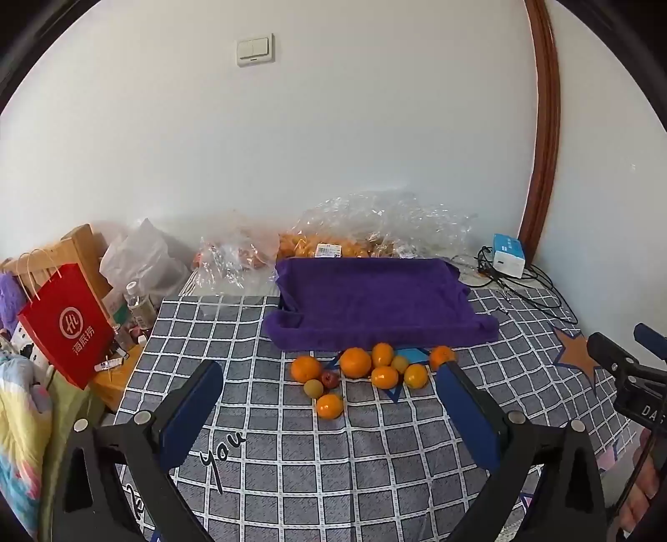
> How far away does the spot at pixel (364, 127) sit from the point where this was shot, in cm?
51.2 centimeters
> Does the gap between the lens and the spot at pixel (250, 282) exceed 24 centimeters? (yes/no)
Yes
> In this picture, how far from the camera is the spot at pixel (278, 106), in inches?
18.7 inches
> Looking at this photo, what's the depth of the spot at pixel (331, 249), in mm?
564 millimeters
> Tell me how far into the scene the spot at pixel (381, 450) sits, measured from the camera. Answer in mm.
245 millimeters
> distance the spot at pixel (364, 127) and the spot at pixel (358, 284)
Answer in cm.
37.1 centimeters
